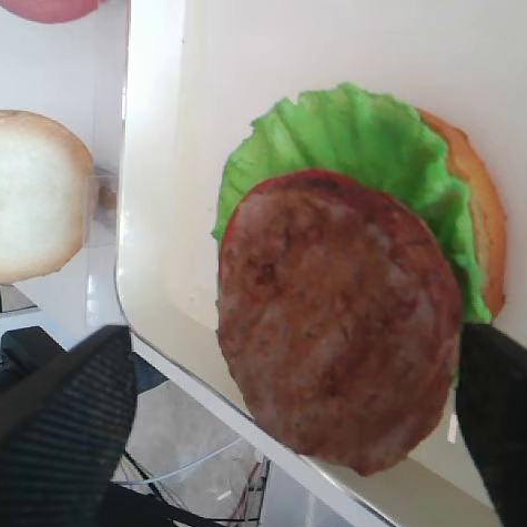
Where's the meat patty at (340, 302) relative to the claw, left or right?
right
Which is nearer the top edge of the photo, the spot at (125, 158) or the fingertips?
the spot at (125, 158)
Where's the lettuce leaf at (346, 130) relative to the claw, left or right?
right
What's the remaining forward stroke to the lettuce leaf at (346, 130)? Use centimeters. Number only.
7.7
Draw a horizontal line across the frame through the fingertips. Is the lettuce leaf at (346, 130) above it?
yes
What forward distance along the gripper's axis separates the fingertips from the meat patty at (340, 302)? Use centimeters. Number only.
4.2
